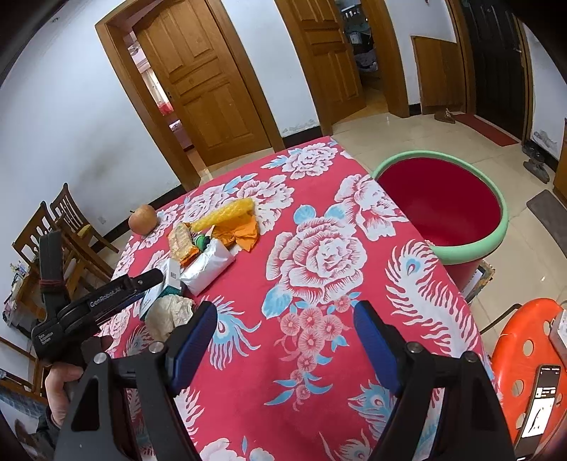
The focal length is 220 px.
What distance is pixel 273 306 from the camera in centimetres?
21.2

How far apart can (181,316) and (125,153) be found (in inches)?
77.95

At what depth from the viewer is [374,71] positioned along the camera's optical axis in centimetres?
237.4

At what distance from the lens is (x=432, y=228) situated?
0.430 m

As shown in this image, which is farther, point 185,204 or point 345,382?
point 185,204

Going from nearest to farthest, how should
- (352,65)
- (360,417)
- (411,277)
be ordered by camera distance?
(360,417)
(411,277)
(352,65)

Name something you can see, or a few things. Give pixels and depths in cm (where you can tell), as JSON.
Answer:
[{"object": "orange stool", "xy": [525, 355]}, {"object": "red floral cloth", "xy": [319, 248], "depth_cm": 24.2}, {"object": "red bin", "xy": [443, 206], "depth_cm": 36.9}, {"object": "carton", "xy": [170, 280], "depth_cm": 22.3}, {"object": "silvery bag", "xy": [209, 266], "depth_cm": 24.5}]

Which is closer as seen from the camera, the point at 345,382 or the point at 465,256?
the point at 345,382

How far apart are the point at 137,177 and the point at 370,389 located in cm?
218.5

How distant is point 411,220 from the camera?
437 millimetres

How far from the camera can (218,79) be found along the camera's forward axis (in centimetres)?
141.2

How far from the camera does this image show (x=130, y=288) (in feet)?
0.510

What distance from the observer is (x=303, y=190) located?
12.84 inches

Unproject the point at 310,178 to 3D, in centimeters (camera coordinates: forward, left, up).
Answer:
(34.4, -4.2, 11.2)

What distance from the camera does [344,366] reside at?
152 mm

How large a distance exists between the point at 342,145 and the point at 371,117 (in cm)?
72.8

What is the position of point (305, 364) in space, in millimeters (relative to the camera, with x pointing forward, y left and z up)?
(164, -17, -100)

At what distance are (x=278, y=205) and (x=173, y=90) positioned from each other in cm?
212.9
